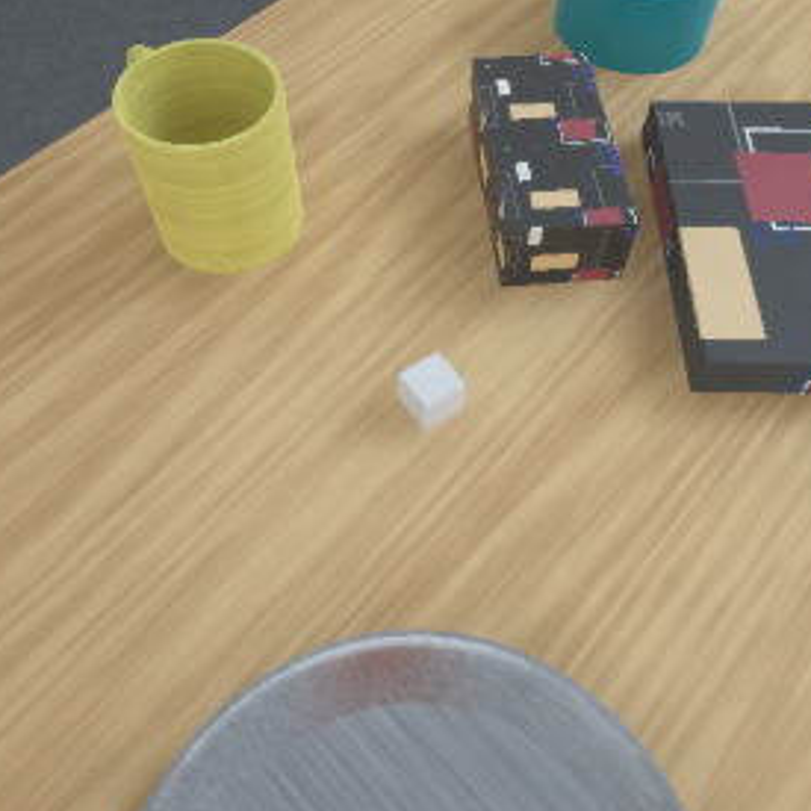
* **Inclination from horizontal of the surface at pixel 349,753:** 0°
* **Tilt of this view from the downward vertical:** 31°
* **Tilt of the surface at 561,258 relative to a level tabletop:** 90°
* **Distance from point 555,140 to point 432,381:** 14.3 cm
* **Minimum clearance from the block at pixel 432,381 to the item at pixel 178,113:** 10.2 cm
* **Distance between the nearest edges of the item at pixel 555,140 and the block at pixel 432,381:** 6.1 cm
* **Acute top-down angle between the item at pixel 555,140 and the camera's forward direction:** 5°
